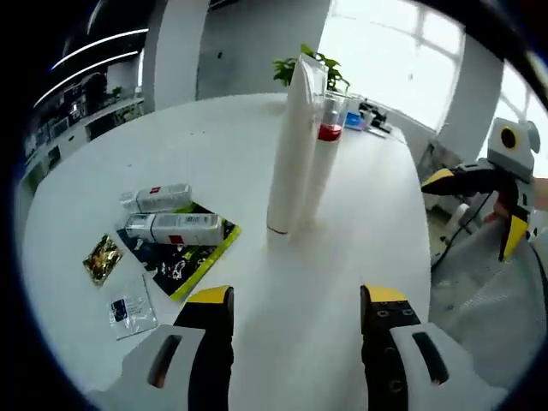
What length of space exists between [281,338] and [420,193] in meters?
0.481

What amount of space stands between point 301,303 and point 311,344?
4.4 cm

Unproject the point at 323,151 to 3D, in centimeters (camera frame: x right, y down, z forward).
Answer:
(3.1, -5.7, 16.8)

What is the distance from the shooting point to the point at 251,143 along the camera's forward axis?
412mm

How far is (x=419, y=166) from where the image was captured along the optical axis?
1676mm

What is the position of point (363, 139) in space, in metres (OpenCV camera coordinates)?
(0.292, -0.291, 0.655)

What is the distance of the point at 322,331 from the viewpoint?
141 mm

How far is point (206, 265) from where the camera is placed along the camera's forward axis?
0.556 ft

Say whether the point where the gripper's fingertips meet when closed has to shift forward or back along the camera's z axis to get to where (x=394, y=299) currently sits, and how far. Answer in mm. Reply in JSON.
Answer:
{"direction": "back", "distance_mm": 40}

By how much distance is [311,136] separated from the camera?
0.410 ft

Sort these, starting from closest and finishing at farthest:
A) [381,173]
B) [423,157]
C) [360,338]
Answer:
[360,338] < [381,173] < [423,157]

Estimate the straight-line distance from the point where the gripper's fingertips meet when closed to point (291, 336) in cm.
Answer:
6.3

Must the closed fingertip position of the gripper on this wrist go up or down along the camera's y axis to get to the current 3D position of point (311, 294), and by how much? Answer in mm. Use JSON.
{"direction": "down", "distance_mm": 35}

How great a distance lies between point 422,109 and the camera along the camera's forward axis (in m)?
1.440

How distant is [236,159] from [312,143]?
249 mm

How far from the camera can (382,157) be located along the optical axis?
1.733ft

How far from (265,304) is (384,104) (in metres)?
2.318

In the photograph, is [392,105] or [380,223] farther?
[392,105]

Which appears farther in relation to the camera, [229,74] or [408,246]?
[229,74]

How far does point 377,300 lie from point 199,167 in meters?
0.336

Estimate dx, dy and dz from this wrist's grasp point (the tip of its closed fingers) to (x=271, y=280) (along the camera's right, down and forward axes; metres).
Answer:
(-0.018, 0.021, 0.051)

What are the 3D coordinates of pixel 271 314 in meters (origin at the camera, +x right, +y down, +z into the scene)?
(-0.018, 0.096, 0.148)

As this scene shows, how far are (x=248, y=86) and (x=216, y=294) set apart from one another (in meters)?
2.892

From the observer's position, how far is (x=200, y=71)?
2.194m

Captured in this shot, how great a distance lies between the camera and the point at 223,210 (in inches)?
9.22

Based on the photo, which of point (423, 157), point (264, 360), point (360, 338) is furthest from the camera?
point (423, 157)

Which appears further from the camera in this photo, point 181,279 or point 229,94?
point 229,94
